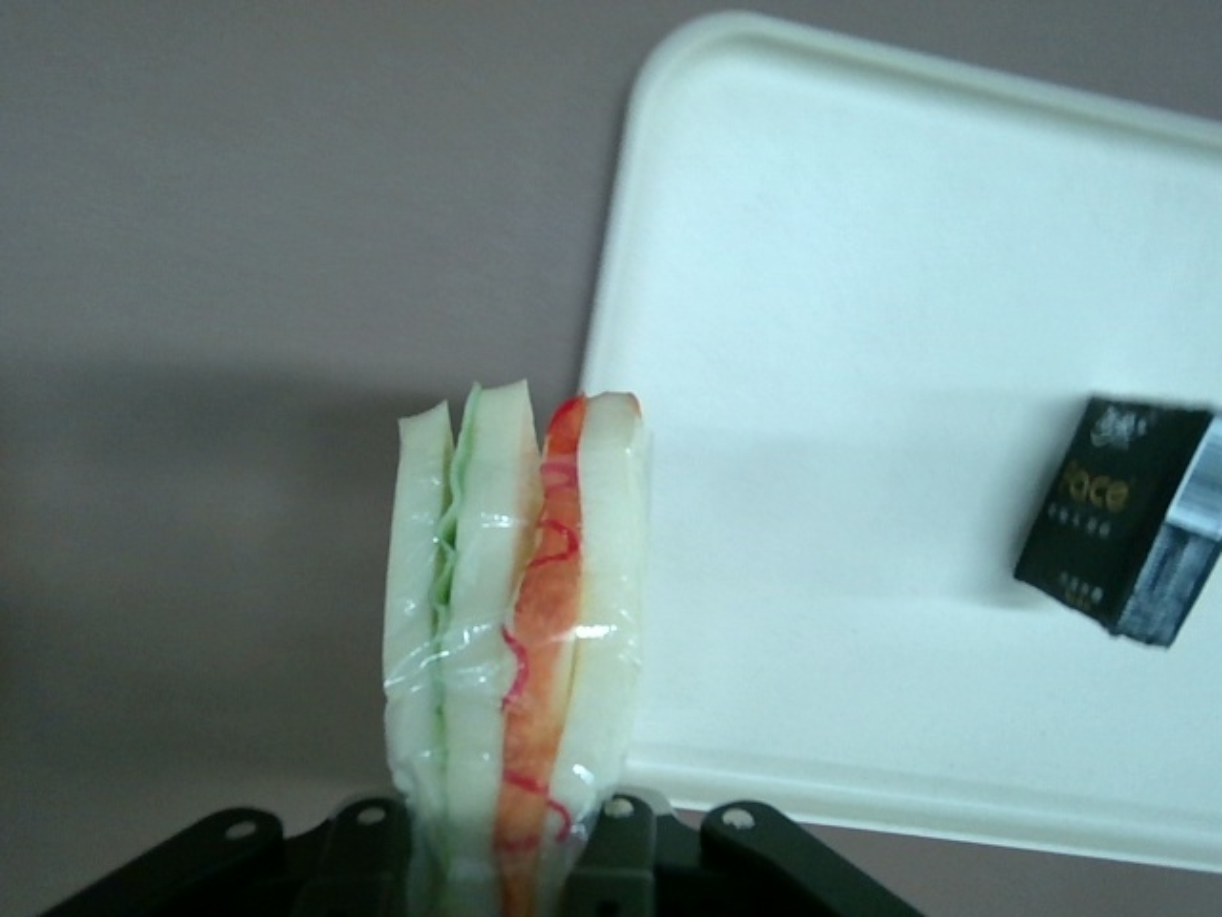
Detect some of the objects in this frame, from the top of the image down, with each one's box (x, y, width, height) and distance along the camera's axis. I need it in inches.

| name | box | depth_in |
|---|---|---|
| white tray | [582, 13, 640, 858] | 10.1 |
| small black box | [1016, 397, 206, 249] | 9.2 |

